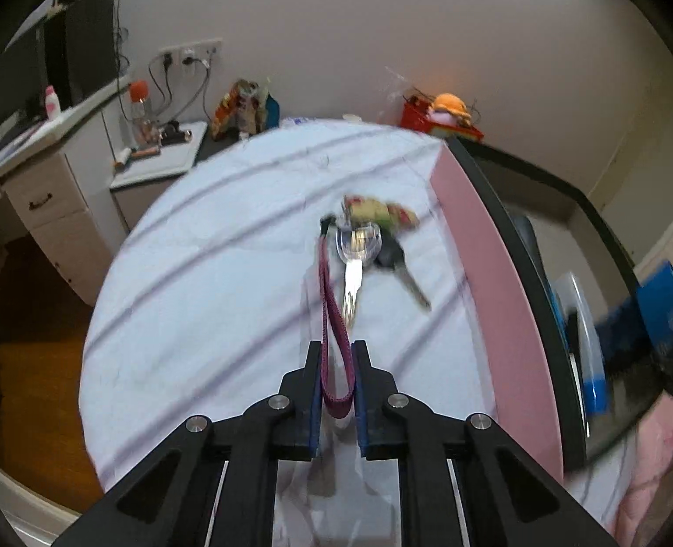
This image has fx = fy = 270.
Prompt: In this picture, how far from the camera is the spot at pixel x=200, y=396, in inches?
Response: 4.3 in

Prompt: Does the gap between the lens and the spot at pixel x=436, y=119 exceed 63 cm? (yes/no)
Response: yes

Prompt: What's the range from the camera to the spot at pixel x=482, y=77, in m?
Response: 0.921 m

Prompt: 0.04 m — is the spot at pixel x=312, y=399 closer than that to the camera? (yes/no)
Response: no

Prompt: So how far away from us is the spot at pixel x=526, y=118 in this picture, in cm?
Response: 112.8 cm

